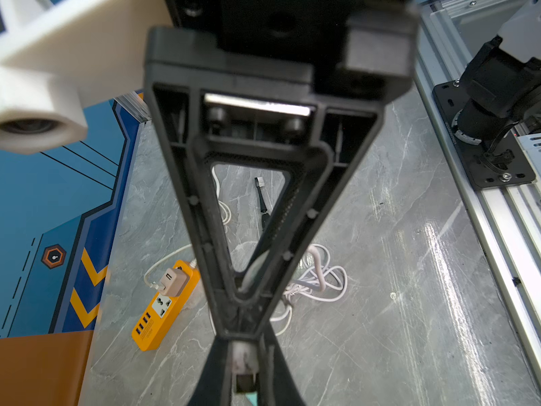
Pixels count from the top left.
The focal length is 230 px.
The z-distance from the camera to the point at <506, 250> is 13.9 inches.
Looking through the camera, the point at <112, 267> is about 20.2 inches away.
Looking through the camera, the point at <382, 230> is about 15.7 inches away.
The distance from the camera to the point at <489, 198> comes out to 15.0 inches.
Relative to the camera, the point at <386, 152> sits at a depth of 17.5 inches.
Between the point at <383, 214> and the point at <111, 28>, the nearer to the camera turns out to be the point at <111, 28>.
